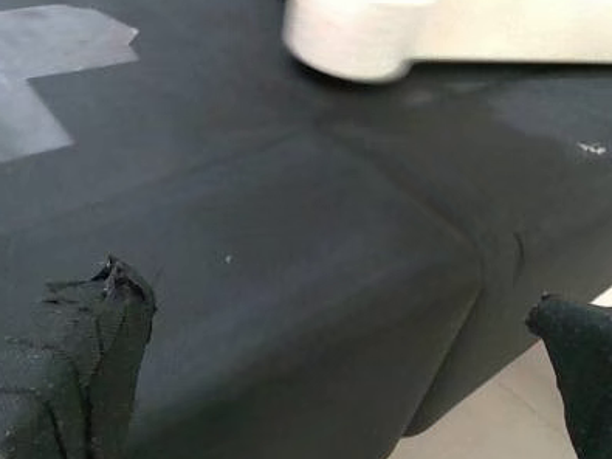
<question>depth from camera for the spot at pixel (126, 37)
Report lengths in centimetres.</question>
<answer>I'd estimate 28 cm.</answer>
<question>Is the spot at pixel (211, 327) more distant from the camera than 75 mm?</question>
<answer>Yes</answer>
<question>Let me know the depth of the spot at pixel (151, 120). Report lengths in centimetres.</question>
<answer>Somewhere near 24 cm.</answer>
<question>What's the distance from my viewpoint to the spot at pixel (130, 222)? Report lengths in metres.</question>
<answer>0.21 m or so.</answer>
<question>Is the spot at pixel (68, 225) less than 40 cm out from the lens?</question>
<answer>Yes</answer>
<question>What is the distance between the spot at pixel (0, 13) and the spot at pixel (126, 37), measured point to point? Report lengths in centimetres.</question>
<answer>I get 6 cm.</answer>
